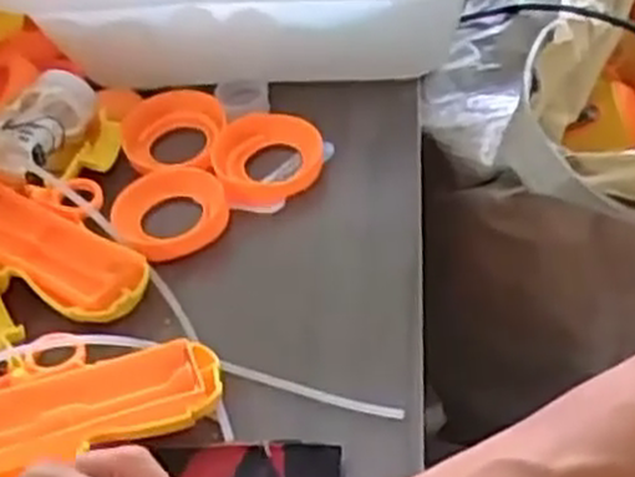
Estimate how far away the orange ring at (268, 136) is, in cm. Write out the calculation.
Opposite edges: (211, 161), (323, 161)
Actual span ≈ 6.0 cm
Span in the image = 323 - 211 = 112 px
Focal length ≈ 930 px
Distance from the camera = focal length · actual span / span in the image = 930 · 6.0 / 112 = 49.8 cm
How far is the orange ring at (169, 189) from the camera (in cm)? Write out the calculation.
Opposite edges: (109, 214), (230, 214)
Actual span ≈ 6.2 cm
Span in the image = 230 - 109 = 121 px
Distance from the camera = focal length · actual span / span in the image = 930 · 6.2 / 121 = 47.7 cm
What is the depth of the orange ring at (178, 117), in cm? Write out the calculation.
Opposite edges: (120, 123), (225, 123)
Actual span ≈ 5.8 cm
Span in the image = 225 - 120 = 105 px
Distance from the camera = focal length · actual span / span in the image = 930 · 5.8 / 105 = 51.4 cm
